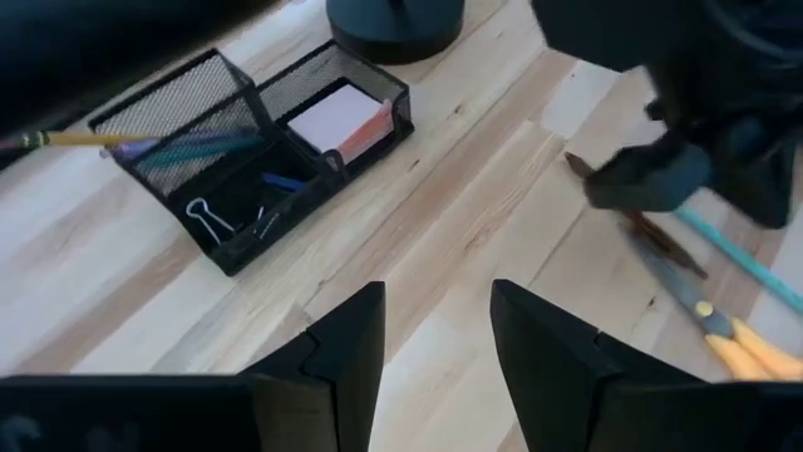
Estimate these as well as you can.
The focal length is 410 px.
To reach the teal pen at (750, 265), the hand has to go right.
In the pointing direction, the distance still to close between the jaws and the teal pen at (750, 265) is 17.9 centimeters.
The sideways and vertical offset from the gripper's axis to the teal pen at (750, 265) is 24.9 centimeters right and 7.3 centimeters down.
